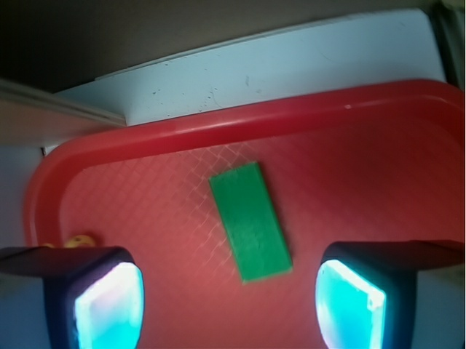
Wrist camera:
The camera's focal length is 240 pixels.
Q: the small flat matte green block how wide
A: 0.030 metres
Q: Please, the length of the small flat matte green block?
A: 0.065 metres
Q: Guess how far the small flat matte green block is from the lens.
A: 0.138 metres
